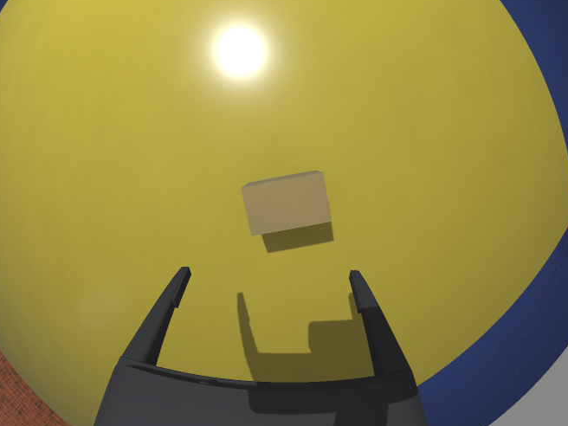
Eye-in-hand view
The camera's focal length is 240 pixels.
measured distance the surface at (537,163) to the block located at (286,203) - 340 millimeters
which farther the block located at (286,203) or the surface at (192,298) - the surface at (192,298)
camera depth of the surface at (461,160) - 190 millimeters
